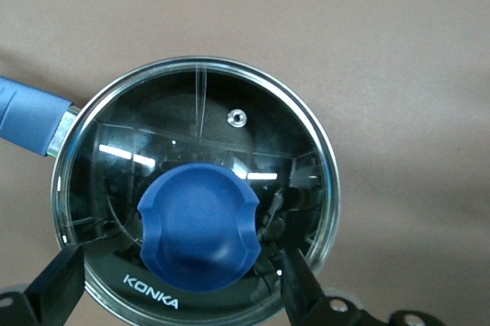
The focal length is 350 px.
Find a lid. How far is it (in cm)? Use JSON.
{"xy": [179, 114], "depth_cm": 20.4}
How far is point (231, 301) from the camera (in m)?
0.21
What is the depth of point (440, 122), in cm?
30.1
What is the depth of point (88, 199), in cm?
20.9
